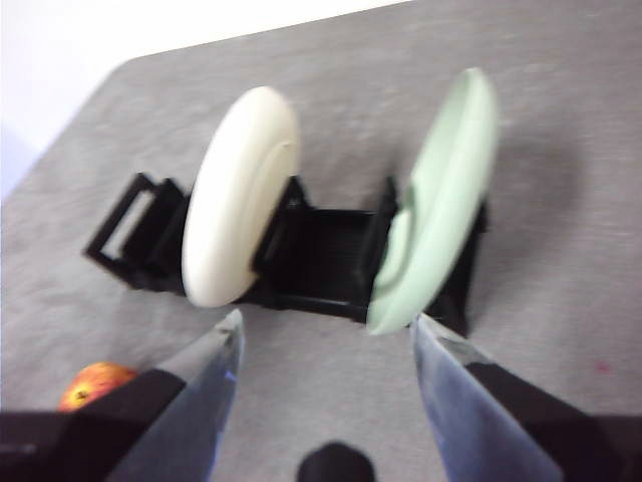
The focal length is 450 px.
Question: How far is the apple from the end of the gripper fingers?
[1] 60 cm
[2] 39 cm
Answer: [2] 39 cm

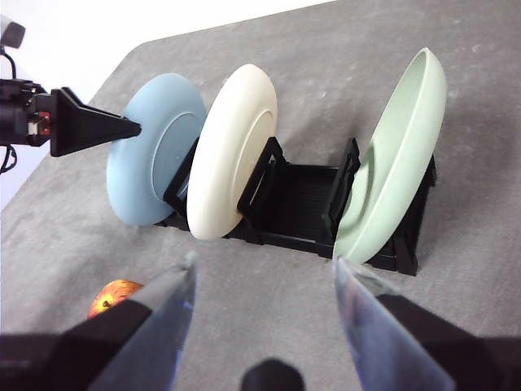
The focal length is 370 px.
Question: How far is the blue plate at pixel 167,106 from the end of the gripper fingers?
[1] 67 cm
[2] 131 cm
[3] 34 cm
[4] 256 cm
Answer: [3] 34 cm

